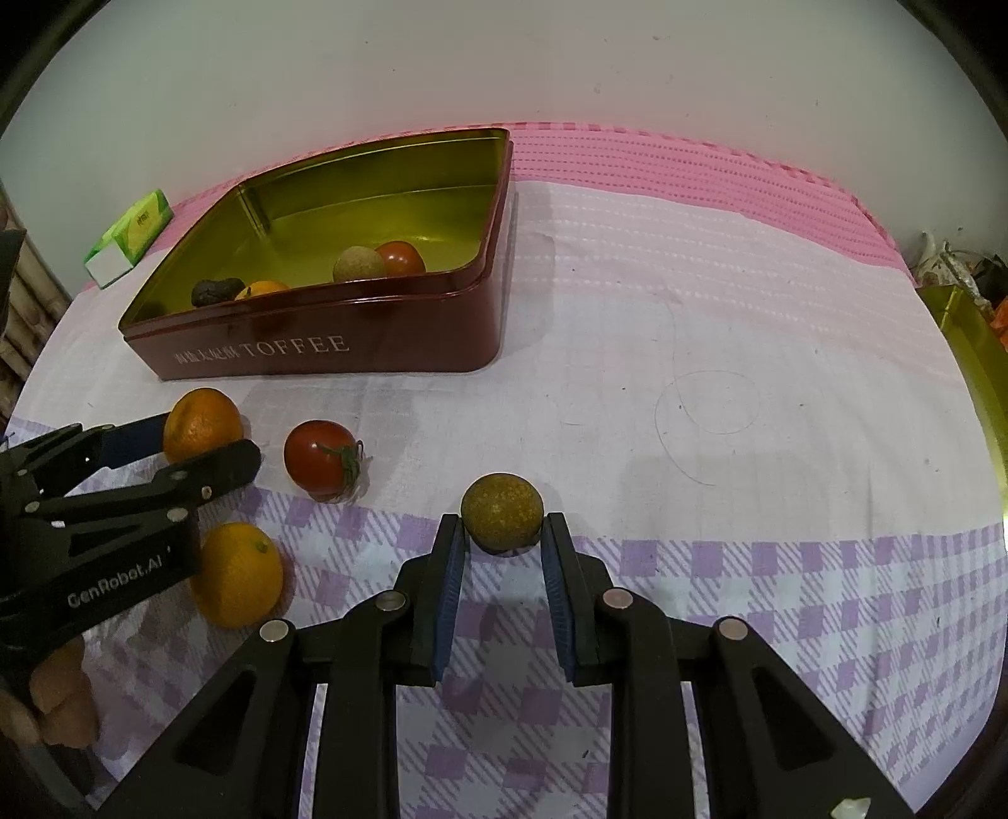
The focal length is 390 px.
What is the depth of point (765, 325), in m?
0.17
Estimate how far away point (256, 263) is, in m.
0.23
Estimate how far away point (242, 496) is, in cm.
13.9
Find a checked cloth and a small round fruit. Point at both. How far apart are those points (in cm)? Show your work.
Checked cloth: pixel (756, 599), depth ~ 10.7 cm
Small round fruit: pixel (503, 514), depth ~ 11.0 cm
Offset in the image plane ~ 9.8 cm
Depth offset = 11.0 - 10.7 = 0.3 cm
Straight-line distance = sqrt(offset in the image plane**2 + depth offset**2) = sqrt(9.8**2 + 0.3**2) = 9.8 cm
